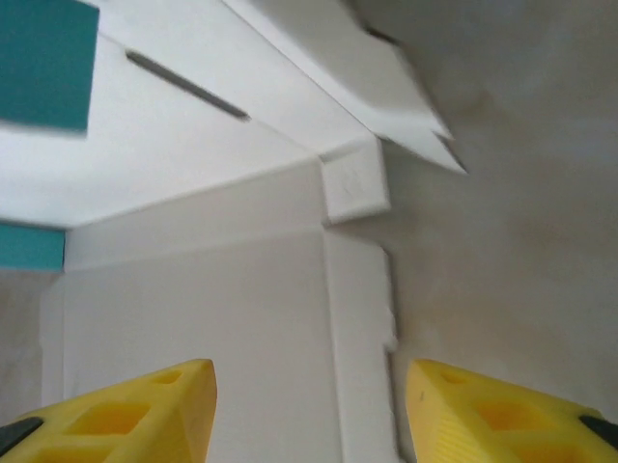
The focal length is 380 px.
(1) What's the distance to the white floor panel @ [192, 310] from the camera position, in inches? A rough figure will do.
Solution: 7 inches
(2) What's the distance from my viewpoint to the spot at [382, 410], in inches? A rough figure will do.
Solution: 5 inches
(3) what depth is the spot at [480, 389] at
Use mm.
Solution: 74 millimeters
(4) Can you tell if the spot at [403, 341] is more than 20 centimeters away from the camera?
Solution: no
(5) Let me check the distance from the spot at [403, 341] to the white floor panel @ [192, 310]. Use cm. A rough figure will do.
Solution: 10 centimeters
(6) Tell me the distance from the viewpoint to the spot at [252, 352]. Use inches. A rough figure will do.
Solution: 7 inches
